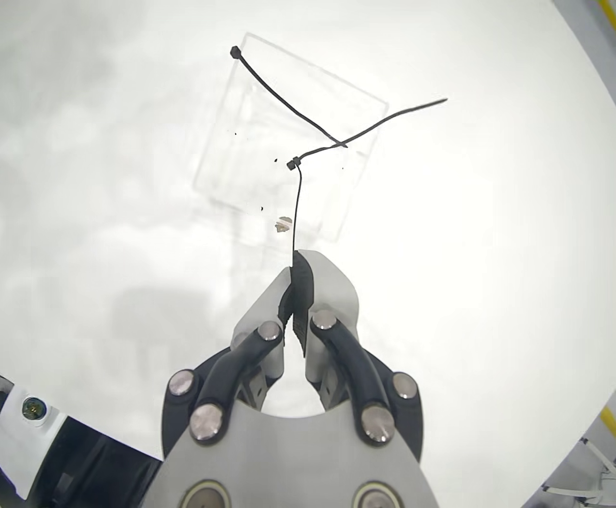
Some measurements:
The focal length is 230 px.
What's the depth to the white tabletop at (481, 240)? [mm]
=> roughly 219 mm
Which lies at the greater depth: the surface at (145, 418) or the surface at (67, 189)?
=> the surface at (145, 418)
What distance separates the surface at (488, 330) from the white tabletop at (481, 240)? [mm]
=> roughly 97 mm
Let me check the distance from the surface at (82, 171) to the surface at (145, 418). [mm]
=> roughly 207 mm
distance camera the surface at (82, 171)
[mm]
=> roughly 160 mm
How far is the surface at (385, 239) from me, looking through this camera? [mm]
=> roughly 204 mm
